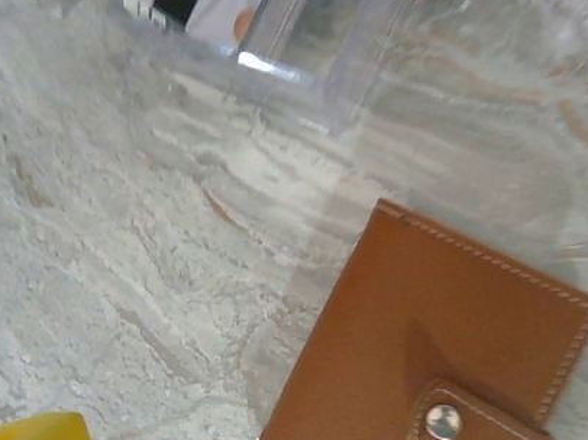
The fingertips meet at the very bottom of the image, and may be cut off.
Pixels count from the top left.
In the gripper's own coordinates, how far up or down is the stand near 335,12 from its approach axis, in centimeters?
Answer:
You'd move 5.2 centimeters up.
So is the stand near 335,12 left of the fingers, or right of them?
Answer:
Left for the stand near 335,12.
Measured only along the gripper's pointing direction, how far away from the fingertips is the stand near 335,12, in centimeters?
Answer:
Around 16.1 centimeters forward.
